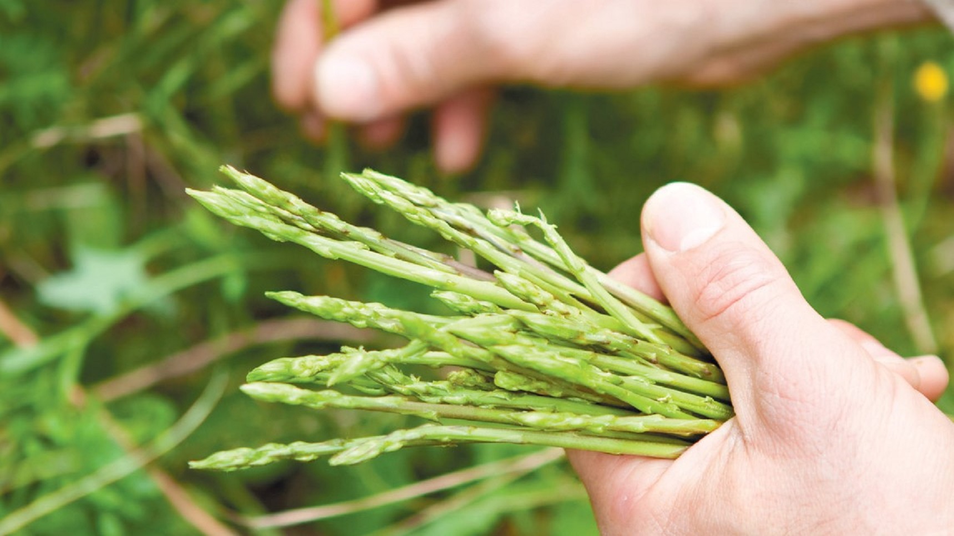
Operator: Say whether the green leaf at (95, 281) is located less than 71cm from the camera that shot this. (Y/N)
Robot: Y
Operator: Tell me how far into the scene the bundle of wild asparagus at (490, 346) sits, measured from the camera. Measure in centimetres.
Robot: 26.4
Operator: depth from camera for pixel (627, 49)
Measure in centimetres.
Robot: 43.2
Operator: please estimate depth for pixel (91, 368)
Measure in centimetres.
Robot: 45.8
